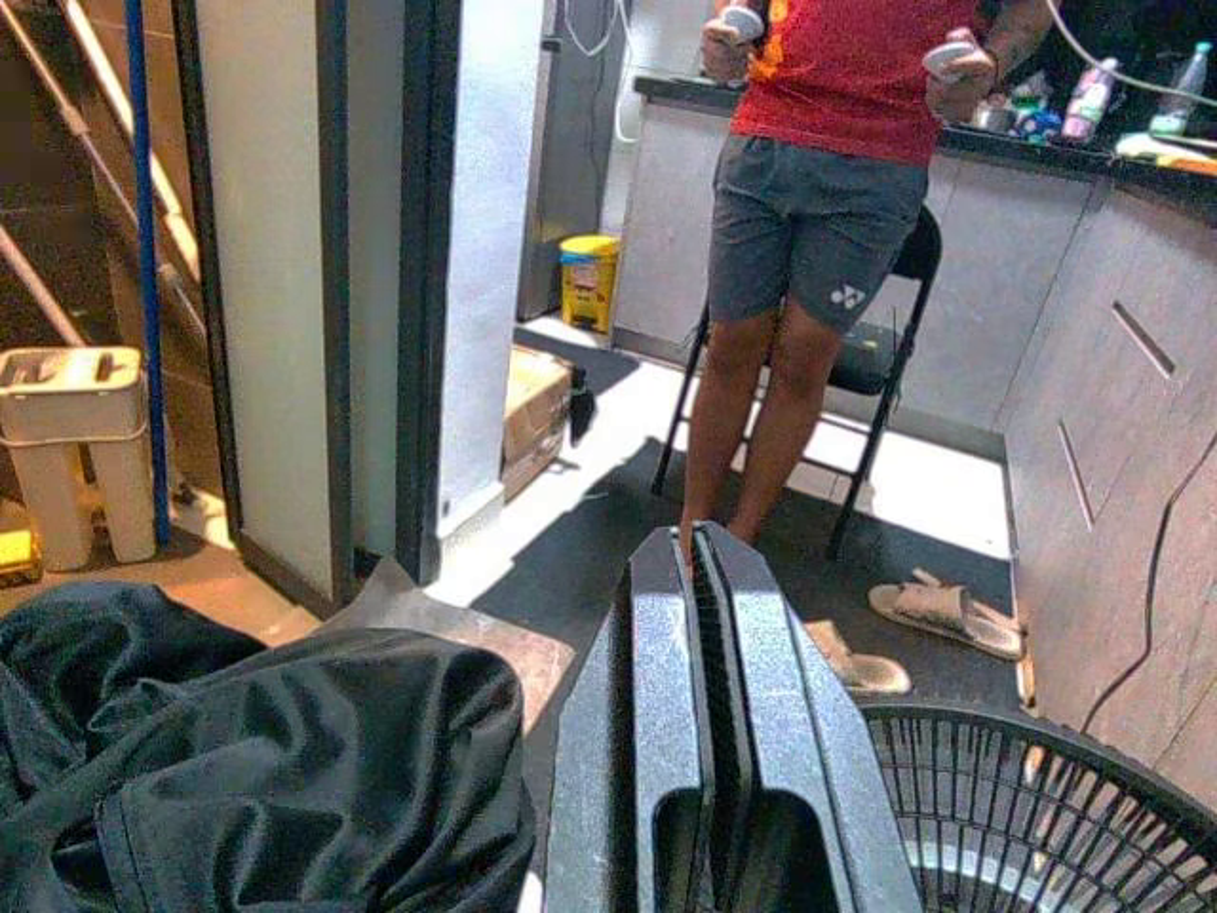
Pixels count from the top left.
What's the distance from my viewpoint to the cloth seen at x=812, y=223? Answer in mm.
1215
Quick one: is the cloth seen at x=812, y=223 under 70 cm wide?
yep
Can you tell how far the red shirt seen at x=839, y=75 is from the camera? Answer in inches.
43.4
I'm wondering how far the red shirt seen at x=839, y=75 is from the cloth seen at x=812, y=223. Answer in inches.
8.5
